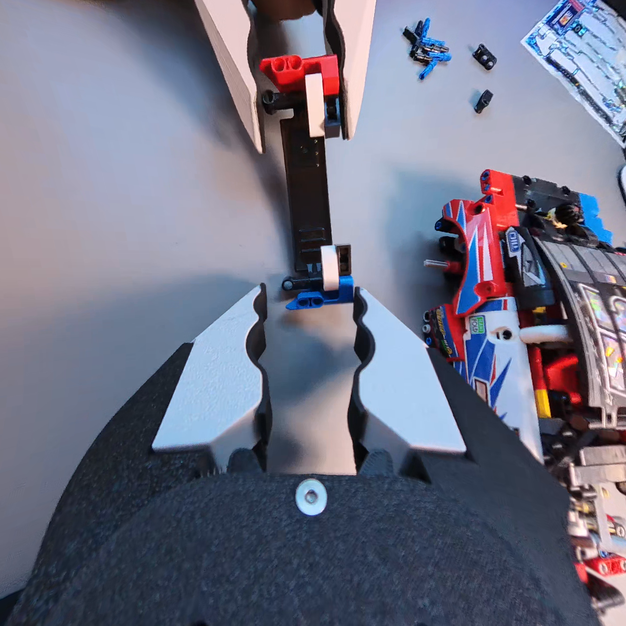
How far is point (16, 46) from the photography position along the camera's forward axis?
5.83 inches

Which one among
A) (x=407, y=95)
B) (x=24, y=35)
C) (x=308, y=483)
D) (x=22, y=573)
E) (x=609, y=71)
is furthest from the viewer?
(x=609, y=71)

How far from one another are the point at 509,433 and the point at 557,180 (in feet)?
0.977

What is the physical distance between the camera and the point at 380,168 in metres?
0.196

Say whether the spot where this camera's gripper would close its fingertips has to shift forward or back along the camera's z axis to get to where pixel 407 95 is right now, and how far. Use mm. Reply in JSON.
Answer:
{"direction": "forward", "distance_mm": 67}

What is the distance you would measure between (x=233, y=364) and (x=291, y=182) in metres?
0.114

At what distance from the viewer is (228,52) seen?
124 mm

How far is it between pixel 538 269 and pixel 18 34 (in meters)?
0.312

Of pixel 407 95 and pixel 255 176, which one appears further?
pixel 407 95

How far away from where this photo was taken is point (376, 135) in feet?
0.663

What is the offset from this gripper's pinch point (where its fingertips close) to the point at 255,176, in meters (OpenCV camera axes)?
(-0.037, -0.074, 0.017)

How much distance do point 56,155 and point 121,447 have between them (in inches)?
6.69

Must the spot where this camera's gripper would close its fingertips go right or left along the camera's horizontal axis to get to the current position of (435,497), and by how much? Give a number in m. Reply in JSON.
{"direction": "right", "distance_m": 0.023}

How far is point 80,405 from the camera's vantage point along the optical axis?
12.3cm

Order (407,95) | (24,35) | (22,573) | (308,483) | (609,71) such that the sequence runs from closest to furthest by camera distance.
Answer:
(308,483), (22,573), (24,35), (407,95), (609,71)

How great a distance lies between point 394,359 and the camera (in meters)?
0.086

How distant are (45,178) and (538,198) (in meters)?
0.280

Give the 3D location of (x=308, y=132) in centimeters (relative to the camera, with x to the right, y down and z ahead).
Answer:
(-0.3, -9.9, 14.5)

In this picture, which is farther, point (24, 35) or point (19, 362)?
point (24, 35)

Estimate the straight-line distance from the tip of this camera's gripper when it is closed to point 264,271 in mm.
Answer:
32

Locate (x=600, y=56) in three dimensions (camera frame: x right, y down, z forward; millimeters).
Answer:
(336, -299, 307)

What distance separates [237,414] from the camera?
0.225 ft

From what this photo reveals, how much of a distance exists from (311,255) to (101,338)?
0.117 m

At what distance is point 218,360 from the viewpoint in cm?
8.6

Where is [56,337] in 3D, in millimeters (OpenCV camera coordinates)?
(-122, 12, 126)

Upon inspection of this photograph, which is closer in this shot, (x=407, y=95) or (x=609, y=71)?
(x=407, y=95)

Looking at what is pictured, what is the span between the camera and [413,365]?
0.276 ft
